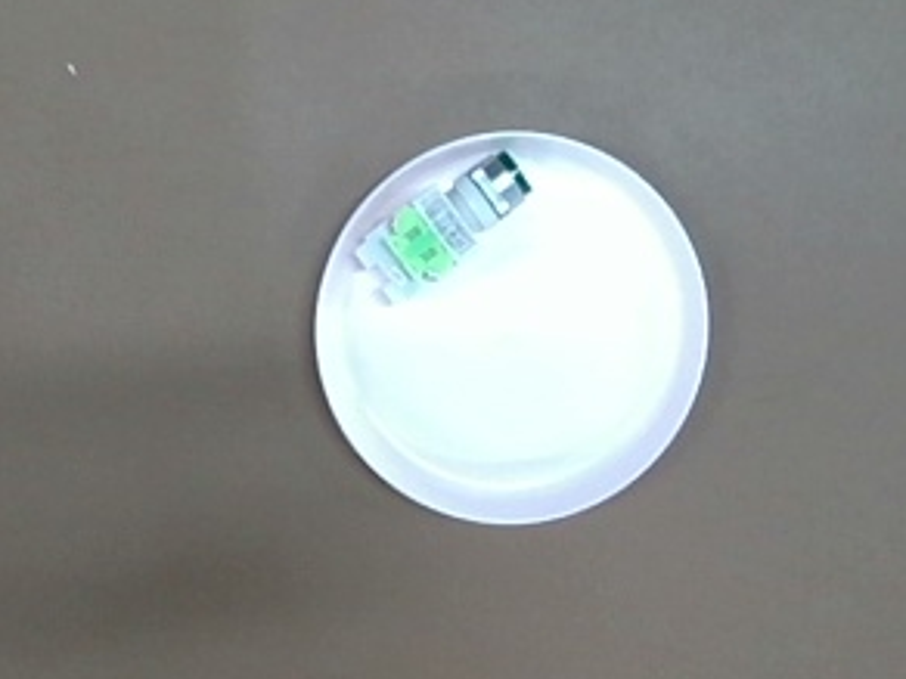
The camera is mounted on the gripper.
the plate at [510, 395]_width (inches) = 7
